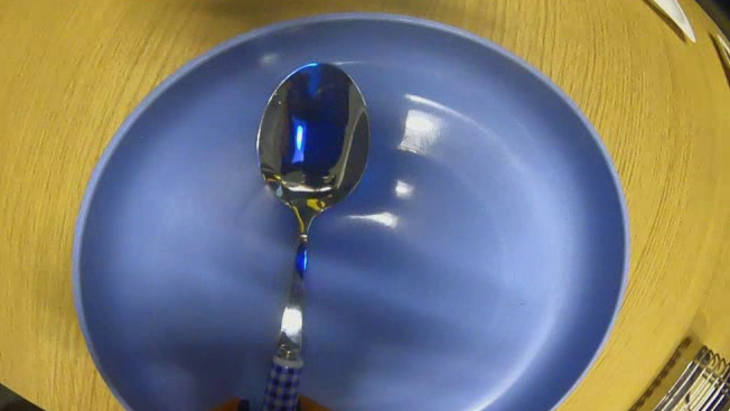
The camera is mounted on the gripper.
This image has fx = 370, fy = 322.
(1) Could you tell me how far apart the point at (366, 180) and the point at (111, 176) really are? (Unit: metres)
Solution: roughly 0.084 m
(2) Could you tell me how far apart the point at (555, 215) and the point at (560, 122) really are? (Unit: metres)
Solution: roughly 0.041 m
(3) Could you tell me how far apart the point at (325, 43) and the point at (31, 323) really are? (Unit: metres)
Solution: roughly 0.184 m
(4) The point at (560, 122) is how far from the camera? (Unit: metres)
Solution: Estimated at 0.122 m.
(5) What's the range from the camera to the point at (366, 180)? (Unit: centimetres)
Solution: It's roughly 12.8 cm from the lens.
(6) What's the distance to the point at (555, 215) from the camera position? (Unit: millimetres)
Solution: Maybe 134 mm.
